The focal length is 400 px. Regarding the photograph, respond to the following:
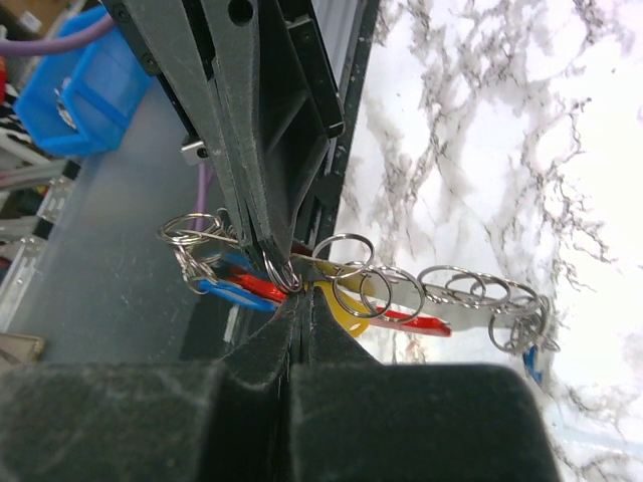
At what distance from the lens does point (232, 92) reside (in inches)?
4.87

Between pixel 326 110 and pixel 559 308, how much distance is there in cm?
22.2

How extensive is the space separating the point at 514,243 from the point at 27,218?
74.9 cm

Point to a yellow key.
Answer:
(338, 308)

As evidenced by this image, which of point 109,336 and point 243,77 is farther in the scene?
point 109,336

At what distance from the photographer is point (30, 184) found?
29.37 inches

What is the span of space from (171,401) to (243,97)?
10.9 cm

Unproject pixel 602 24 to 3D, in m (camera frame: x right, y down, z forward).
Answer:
(0.252, -0.198, 0.354)

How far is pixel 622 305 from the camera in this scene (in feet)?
0.86

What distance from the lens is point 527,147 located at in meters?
0.34

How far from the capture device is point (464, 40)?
0.42 meters

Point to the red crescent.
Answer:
(263, 287)

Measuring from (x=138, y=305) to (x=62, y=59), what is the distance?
51.8 centimetres

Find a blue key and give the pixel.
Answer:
(223, 290)

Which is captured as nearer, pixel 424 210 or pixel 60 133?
pixel 424 210

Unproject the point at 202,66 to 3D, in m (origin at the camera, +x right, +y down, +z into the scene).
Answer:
(-0.039, -0.057, 0.126)

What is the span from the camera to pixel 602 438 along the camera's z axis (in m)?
0.24

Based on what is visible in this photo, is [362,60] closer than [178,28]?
No

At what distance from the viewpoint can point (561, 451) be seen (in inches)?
9.65

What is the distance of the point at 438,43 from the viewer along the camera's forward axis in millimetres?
437
